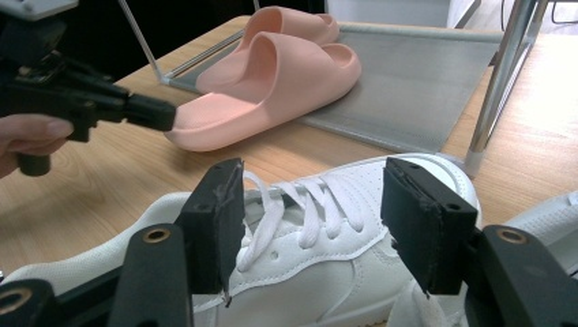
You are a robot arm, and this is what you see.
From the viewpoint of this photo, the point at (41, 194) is 34.6 centimetres away.
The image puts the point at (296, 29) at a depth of 40.7 centimetres.
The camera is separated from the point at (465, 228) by 6.9 centimetres.
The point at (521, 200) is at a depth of 22.3 centimetres.
